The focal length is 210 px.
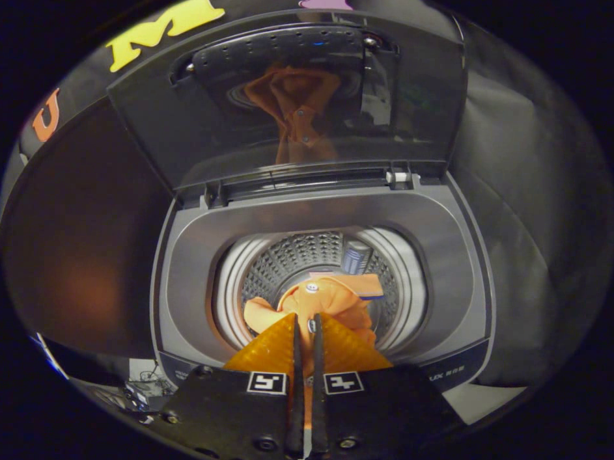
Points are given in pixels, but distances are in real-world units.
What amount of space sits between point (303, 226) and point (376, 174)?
115 millimetres

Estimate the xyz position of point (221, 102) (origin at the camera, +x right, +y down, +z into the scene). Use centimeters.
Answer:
(-8.6, -14.5, 15.6)

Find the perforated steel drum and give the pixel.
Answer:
[305, 256]

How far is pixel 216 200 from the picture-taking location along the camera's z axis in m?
0.25

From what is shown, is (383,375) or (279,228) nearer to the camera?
(383,375)

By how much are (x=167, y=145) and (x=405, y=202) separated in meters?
0.30

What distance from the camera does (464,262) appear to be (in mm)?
169

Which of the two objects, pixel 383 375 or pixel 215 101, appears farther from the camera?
pixel 215 101

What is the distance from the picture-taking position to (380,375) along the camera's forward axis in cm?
6.3

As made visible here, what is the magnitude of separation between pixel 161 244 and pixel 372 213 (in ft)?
0.89

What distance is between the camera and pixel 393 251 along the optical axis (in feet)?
0.81

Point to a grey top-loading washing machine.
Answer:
(461, 256)

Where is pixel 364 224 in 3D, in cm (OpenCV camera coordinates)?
(7.3, -0.9, 25.7)

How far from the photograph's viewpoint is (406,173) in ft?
0.71

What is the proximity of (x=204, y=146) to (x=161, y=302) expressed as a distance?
0.22 metres

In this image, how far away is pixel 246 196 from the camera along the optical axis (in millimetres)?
245

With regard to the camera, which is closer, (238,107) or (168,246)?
(238,107)

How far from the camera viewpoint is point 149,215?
0.822 feet

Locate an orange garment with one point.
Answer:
(331, 298)

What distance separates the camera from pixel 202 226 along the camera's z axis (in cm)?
24.0
